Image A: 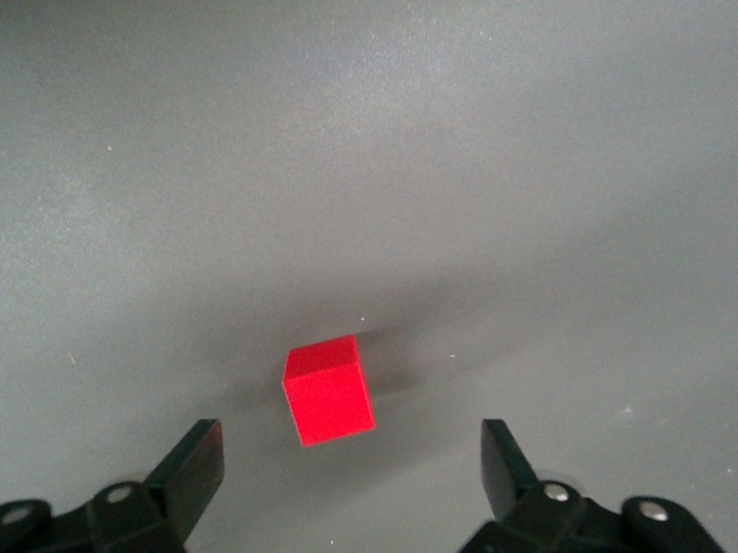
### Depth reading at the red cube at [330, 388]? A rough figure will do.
20 cm.

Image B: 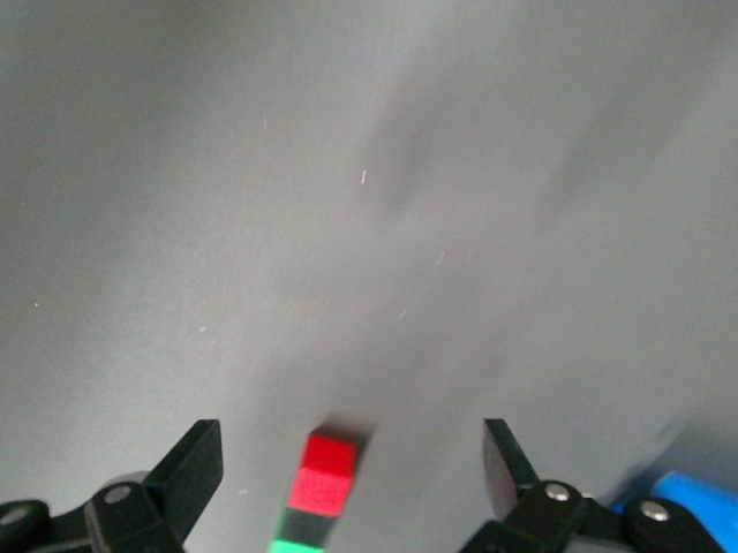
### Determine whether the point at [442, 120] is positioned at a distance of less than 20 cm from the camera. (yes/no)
No.

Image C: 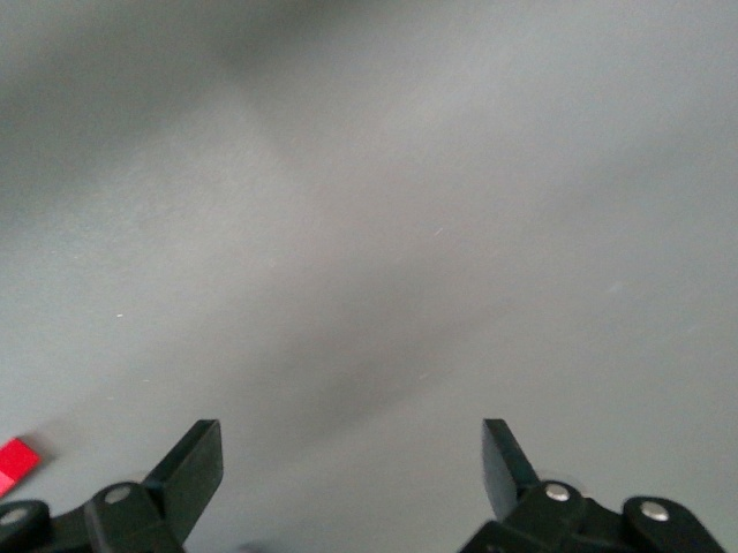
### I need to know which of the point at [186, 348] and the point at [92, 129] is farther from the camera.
The point at [186, 348].

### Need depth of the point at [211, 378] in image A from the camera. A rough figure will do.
23 cm.

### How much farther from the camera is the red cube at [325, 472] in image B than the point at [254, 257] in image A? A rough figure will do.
7 cm.

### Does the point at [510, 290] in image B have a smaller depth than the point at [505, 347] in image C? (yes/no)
Yes.

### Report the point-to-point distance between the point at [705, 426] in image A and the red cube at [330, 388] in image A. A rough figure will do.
23 cm.

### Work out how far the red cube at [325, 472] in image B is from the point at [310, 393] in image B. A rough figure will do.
5 cm.

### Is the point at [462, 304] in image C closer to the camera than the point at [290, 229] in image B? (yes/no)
No.

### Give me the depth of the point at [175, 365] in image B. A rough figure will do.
31 cm.

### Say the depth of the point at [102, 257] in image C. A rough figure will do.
40 cm.

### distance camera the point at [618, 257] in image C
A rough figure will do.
39 cm.

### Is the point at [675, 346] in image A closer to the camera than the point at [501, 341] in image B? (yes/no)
Yes.

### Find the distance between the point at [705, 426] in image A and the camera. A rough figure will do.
27 cm.

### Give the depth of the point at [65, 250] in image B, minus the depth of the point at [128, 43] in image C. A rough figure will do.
-7 cm.

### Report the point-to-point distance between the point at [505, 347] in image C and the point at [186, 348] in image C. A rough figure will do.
30 cm.

